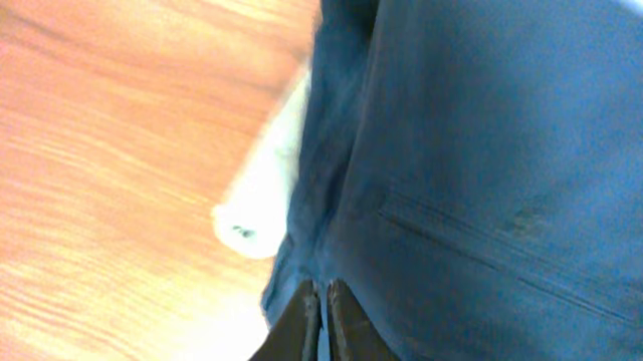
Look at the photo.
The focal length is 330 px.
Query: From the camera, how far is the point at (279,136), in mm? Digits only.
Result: 211
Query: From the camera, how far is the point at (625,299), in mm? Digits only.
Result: 200
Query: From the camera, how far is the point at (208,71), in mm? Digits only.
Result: 269
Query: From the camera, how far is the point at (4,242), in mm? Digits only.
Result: 248
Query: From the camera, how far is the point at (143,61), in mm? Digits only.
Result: 273
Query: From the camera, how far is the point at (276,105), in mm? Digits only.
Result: 260
